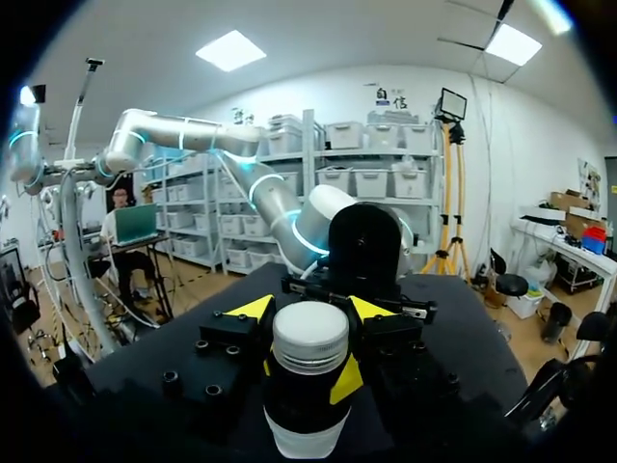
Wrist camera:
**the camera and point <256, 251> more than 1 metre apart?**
yes

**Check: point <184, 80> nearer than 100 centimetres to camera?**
no

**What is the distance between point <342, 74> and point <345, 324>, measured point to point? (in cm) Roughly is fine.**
263 centimetres

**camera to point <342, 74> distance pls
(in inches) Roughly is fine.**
75 inches

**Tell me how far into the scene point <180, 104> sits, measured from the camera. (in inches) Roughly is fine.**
97 inches

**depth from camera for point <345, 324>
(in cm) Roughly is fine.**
9 centimetres

